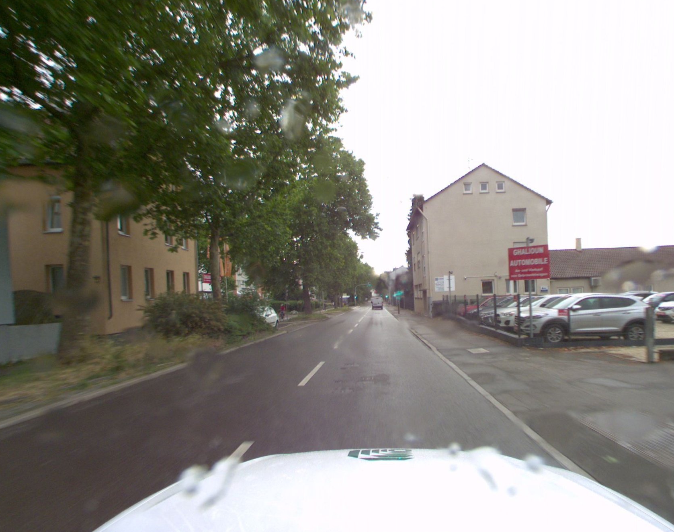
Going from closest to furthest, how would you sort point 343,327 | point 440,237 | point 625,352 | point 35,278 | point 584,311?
point 625,352, point 584,311, point 35,278, point 343,327, point 440,237

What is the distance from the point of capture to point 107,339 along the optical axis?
366 inches

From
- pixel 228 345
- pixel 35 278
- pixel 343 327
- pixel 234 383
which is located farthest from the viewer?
pixel 343 327

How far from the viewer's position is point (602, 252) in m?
36.4

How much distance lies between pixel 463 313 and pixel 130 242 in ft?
54.3

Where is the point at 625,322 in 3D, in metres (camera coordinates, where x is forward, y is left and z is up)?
(11.63, -9.35, -1.78)

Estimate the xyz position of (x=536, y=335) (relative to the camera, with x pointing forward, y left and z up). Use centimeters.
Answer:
(1202, -654, -222)

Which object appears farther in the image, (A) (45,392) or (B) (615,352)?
(B) (615,352)

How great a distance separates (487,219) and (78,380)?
31.0 meters

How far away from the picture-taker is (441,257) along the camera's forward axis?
32.6m

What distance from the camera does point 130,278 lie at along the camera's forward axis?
64.7 feet

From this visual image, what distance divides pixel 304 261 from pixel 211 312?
20.8 metres

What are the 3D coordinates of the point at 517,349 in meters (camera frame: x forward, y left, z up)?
(10.50, -5.16, -2.36)

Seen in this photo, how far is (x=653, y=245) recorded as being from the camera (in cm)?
3670

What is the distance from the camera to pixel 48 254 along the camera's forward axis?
59.4 ft

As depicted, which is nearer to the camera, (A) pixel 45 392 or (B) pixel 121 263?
(A) pixel 45 392

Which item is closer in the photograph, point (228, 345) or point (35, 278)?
point (228, 345)

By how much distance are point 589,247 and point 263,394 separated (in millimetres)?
41054

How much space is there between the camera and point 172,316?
1233 cm

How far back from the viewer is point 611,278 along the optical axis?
32267 millimetres

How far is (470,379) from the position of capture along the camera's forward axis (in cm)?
731

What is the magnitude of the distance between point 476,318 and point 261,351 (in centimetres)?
931

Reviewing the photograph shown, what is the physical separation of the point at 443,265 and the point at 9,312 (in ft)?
89.6
